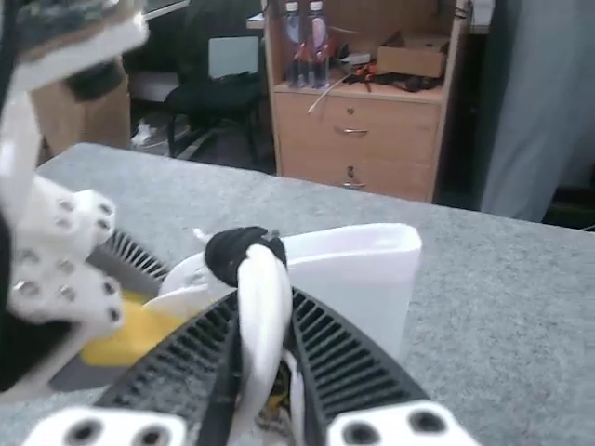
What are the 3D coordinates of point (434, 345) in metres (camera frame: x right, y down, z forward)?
(0.125, 0.112, 0.373)

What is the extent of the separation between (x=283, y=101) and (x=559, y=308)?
1.168 m

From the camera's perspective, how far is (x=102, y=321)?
138 mm

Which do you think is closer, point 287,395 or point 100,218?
point 287,395

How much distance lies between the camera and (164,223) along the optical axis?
534 mm

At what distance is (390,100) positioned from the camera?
1283 millimetres

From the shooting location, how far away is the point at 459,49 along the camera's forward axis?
1.177m

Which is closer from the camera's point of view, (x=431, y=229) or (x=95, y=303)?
(x=95, y=303)

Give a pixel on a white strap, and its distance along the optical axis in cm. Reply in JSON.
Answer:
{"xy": [264, 273], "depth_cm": 12.1}

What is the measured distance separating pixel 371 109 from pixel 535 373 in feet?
3.553

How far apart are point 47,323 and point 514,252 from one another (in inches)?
17.79

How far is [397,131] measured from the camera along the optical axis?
4.355ft

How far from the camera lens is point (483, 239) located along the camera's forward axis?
1.554 feet

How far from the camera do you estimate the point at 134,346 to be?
0.150 metres

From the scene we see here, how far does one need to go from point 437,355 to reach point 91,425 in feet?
1.126

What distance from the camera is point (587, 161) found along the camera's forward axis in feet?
4.669

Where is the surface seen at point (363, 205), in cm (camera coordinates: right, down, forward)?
(9.0, -1.5, 53.5)
